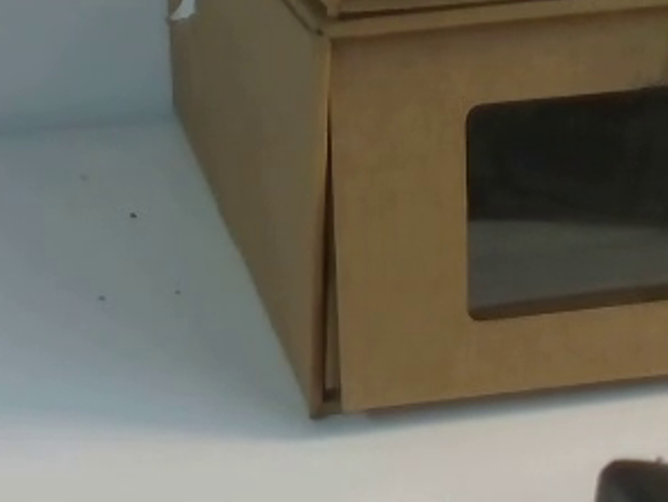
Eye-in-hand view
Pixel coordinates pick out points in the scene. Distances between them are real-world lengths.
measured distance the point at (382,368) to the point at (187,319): 4.5 inches
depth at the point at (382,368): 19.1 inches
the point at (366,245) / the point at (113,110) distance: 14.5 inches
